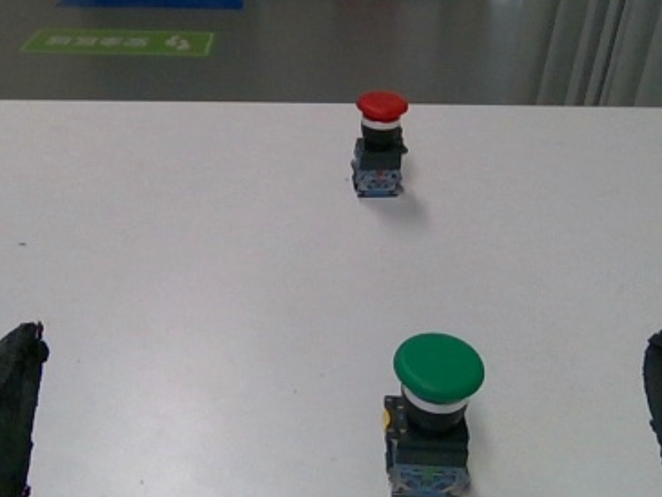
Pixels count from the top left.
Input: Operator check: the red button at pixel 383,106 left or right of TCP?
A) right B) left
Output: A
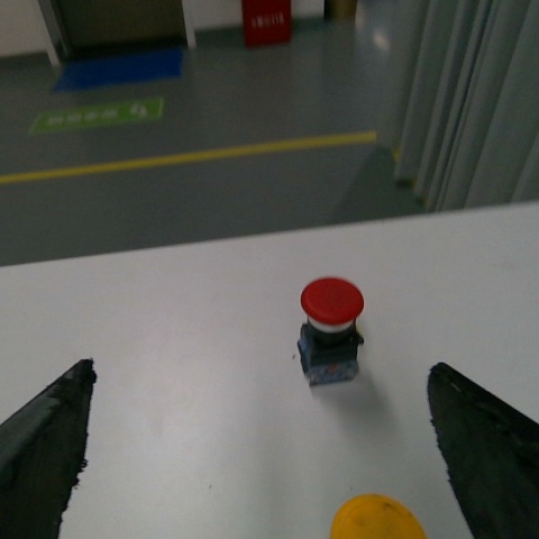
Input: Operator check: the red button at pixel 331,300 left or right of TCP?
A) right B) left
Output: A
